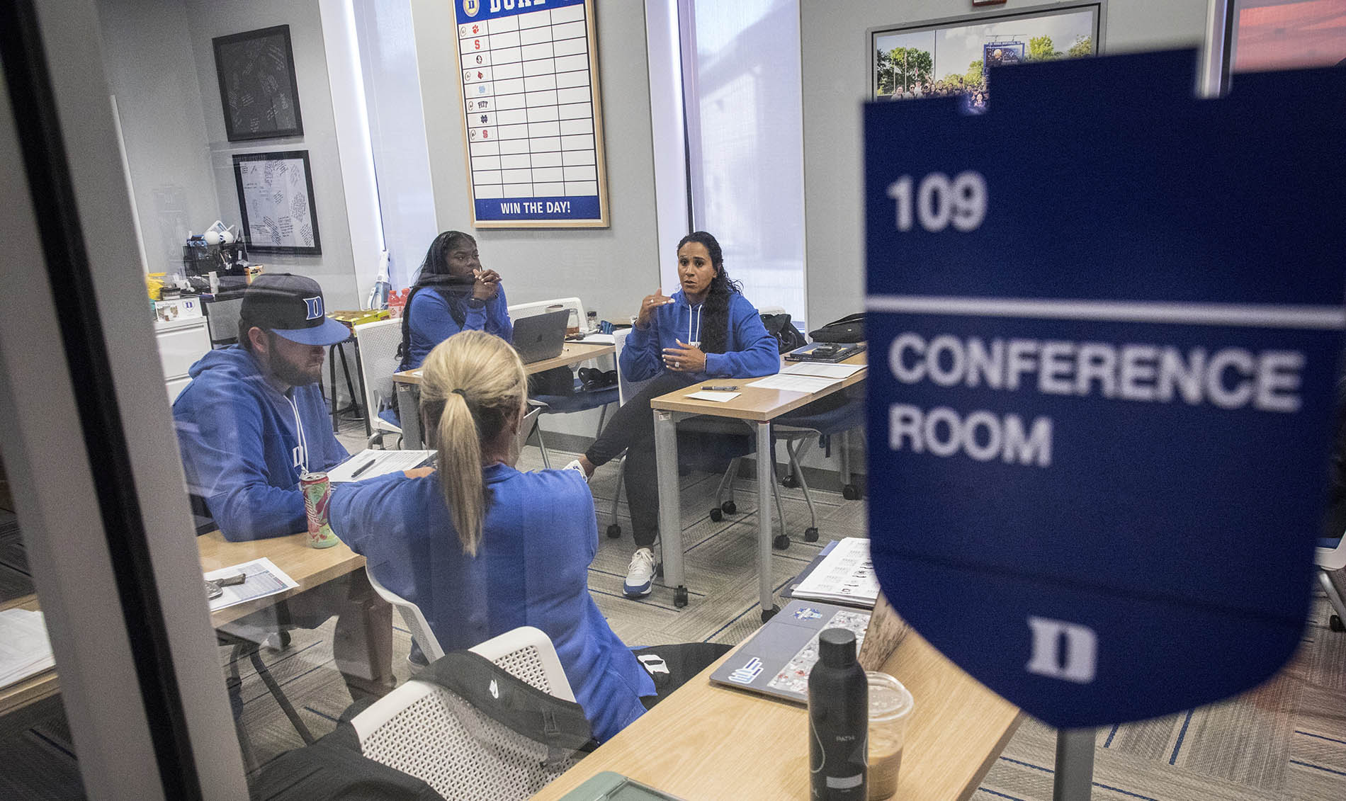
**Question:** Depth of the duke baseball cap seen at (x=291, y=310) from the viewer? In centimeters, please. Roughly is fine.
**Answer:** Somewhere near 262 centimeters.

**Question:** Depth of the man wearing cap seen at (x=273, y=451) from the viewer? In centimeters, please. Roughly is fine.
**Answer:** Somewhere near 269 centimeters.

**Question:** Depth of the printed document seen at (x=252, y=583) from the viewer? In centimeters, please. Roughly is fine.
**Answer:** Somewhere near 256 centimeters.

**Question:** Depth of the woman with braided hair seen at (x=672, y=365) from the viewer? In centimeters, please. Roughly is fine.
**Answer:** Somewhere near 421 centimeters.

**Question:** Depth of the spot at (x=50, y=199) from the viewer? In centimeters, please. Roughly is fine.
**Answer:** Somewhere near 159 centimeters.

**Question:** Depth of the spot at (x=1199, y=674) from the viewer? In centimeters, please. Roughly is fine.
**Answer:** Somewhere near 99 centimeters.

